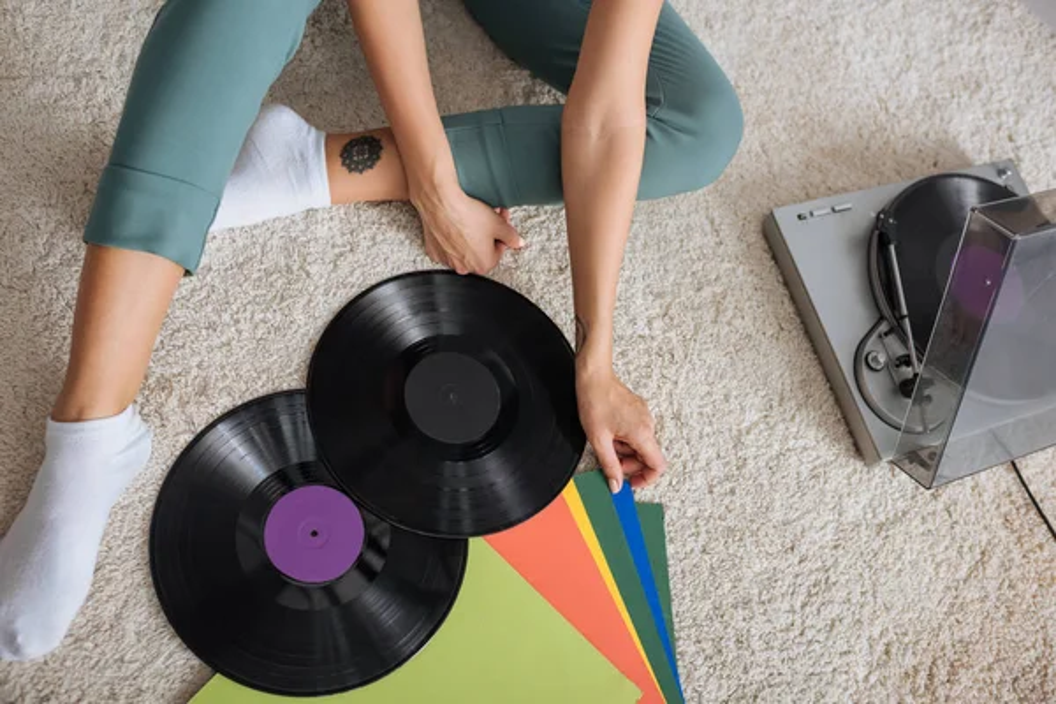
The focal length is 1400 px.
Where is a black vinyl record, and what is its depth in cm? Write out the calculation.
Location: (291, 562)
Endpoints: (175, 467), (407, 657)
Apparent size = √((407 − 175)² + (657 − 467)²) = 300 px
Actual size ≈ 29.0 cm
Depth = focal length × actual size / apparent size = 1400 × 29.0 / 300 = 135.3 cm
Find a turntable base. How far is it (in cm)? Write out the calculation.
Location: (845, 291)
Endpoints: (856, 192), (863, 456)
Apparent size = √((863 − 856)² + (456 − 192)²) = 264 px
Actual size ≈ 29.7 cm
Depth = focal length × actual size / apparent size = 1400 × 29.7 / 264 = 157.5 cm
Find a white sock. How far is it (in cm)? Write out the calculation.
Location: (275, 171)
Endpoints: (215, 231), (310, 125)
Apparent size = √((310 − 215)² + (231 − 125)²) = 142 px
Actual size ≈ 14.6 cm
Depth = focal length × actual size / apparent size = 1400 × 14.6 / 142 = 143.9 cm
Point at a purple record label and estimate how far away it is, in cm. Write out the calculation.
Location: (314, 534)
Endpoints: (264, 550), (361, 518)
Apparent size = √((361 − 264)² + (550 − 518)²) = 102 px
Actual size ≈ 9.9 cm
Depth = focal length × actual size / apparent size = 1400 × 9.9 / 102 = 135.9 cm
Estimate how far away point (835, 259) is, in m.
1.58
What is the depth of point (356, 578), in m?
1.36
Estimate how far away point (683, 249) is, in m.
1.58
